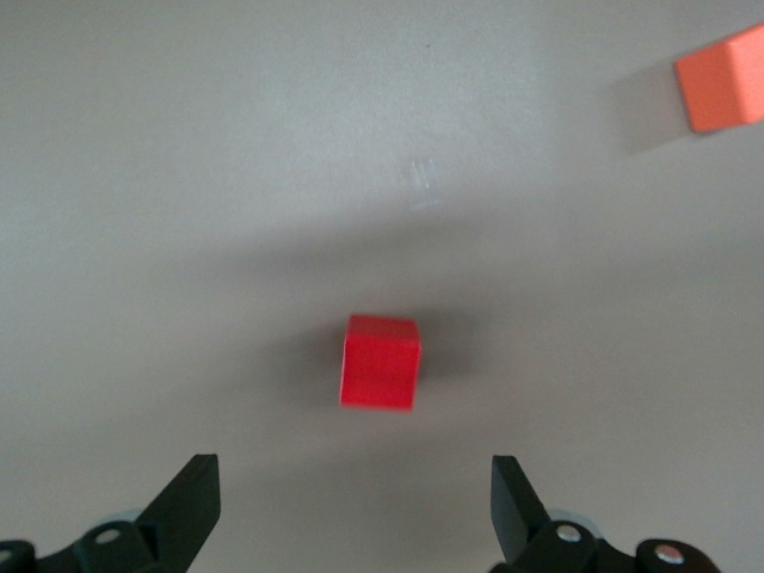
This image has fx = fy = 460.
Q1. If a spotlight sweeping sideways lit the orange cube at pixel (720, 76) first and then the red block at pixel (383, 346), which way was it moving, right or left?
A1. Left.

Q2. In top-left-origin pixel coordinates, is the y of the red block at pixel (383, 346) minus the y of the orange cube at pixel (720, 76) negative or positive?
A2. Positive.

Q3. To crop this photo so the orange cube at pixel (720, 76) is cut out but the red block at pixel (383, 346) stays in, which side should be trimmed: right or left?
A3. Right.

